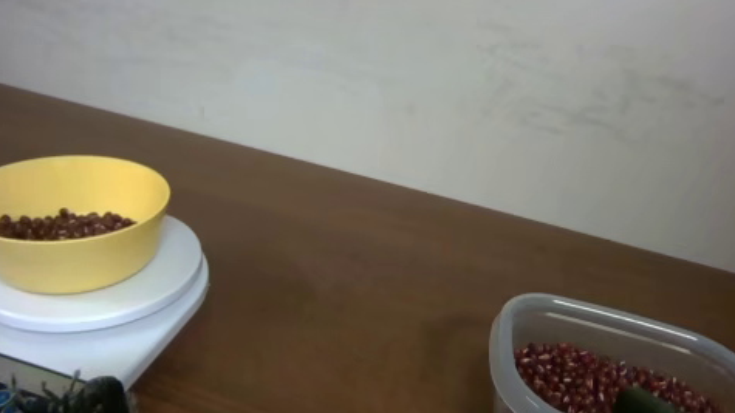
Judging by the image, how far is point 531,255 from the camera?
53.5 centimetres

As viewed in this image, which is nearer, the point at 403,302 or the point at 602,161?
the point at 403,302

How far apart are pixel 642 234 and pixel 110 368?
573mm

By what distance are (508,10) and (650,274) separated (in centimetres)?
32.7

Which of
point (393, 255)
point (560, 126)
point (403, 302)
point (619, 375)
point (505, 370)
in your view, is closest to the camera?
point (505, 370)

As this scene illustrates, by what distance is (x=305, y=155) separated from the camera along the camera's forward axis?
0.654 m

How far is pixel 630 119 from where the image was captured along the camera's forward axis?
54.9 cm

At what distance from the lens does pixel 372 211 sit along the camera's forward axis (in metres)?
0.564

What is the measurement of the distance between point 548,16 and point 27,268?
511 mm

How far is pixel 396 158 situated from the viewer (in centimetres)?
62.7

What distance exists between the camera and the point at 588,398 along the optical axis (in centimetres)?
28.6

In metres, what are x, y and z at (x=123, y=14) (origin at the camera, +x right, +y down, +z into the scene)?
(-0.305, -0.239, 0.634)

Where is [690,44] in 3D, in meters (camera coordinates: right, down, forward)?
(0.329, -0.165, 0.508)

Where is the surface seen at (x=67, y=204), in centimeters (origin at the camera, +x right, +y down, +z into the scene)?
(-22.0, -0.1, 36.9)

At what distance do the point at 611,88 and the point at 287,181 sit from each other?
1.232 feet

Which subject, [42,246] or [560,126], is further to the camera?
[560,126]

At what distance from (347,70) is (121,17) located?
0.297 m

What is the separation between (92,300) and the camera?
0.303 meters

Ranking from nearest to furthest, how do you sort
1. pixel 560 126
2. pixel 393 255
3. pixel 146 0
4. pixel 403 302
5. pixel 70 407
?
pixel 70 407 → pixel 403 302 → pixel 393 255 → pixel 560 126 → pixel 146 0

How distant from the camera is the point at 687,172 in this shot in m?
0.556

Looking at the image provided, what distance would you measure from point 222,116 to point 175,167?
0.379 feet

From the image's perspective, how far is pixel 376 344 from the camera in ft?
1.213

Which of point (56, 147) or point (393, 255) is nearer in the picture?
point (393, 255)
